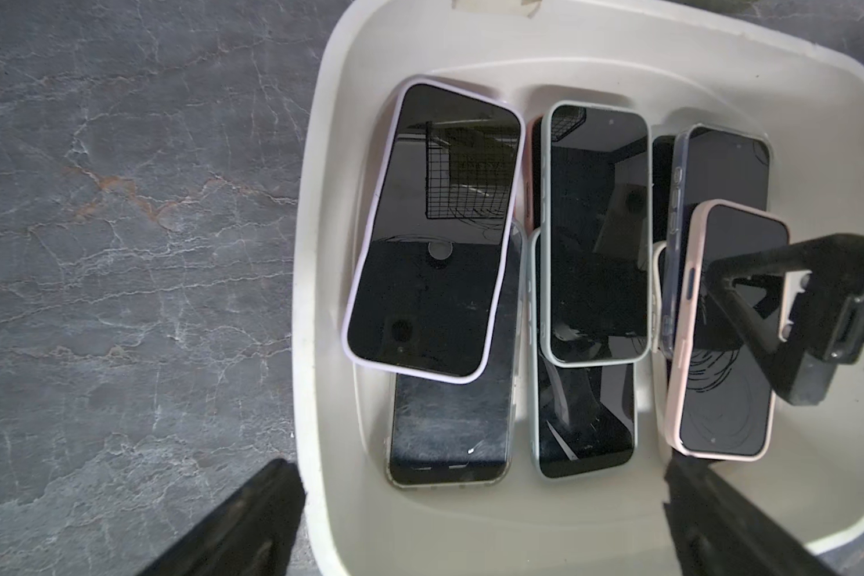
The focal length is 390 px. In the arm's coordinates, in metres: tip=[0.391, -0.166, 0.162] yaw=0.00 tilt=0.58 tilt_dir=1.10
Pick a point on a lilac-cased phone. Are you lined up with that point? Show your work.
Lilac-cased phone: pixel (434, 233)
Going straight down, the gripper lands at: (422, 370)
Offset right in the picture: about 0.008 m
Offset up in the picture: about 0.066 m
Picture right, in the arm's axes = (cos(yaw), sin(yaw)) = (cos(0.00), sin(0.00)) = (1.000, 0.000)
Picture up, in the arm's axes = (-sin(yaw), cos(yaw)) = (0.000, 1.000)
Move = offset right * picture right + offset up * picture up = 0.008 * (1.000, 0.000) + 0.066 * (0.000, 1.000) = (0.008, 0.066) m
Target = tip + move = (0.391, -0.166) + (0.008, 0.066) = (0.399, -0.100) m
Length of the move = sqrt(0.008^2 + 0.066^2) = 0.066 m
Lined up (within 0.02 m)? 0.066 >= 0.02, so no
